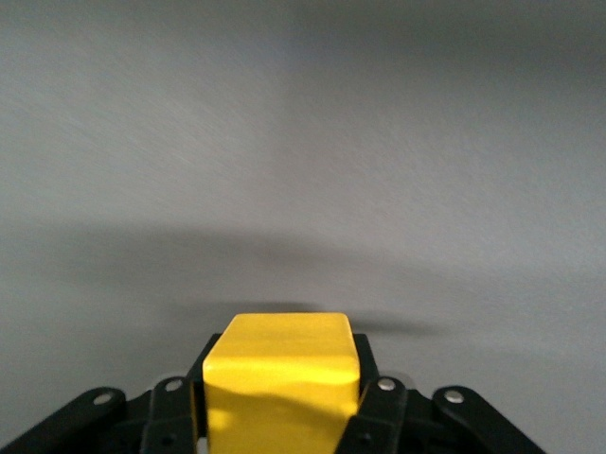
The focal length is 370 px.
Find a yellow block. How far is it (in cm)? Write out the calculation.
Position in the image: (282, 371)
Edges: (204, 383), (358, 383)
Apparent size = 358 - 204 = 154 px
True size: about 4.9 cm
Distance from the camera = focal length * true size / apparent size = 370 * 4.9 / 154 = 11.8 cm
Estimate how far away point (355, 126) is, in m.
0.192
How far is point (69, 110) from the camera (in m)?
0.191
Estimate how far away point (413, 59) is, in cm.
18.8
